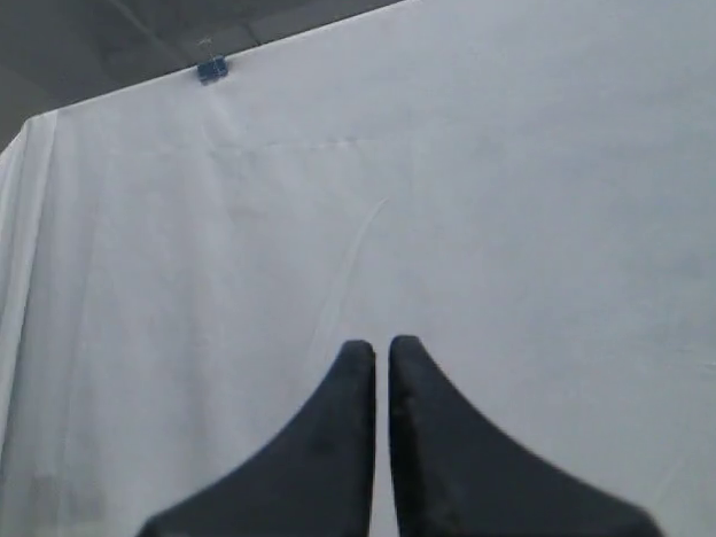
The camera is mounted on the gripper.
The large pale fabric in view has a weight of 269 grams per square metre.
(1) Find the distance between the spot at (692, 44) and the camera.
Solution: The spot at (692, 44) lies at roughly 72.0 cm from the camera.
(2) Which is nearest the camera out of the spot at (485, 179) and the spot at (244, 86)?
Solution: Between the spot at (485, 179) and the spot at (244, 86), the one closer to the camera is the spot at (485, 179).
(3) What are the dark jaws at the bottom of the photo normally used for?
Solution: They are used for gripping and picking up objects.
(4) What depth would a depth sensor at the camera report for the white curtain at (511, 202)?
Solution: Relative to the camera, the white curtain at (511, 202) sits at a depth of 73.3 cm.
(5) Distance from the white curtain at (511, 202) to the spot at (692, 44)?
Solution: The spot at (692, 44) and the white curtain at (511, 202) sit about 30.6 cm from each other.
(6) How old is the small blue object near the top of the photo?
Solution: Can't tell from the photo.
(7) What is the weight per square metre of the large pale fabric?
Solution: The fabric weighs 269 grams per square metre.
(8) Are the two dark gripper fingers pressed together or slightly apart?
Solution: Slightly apart.
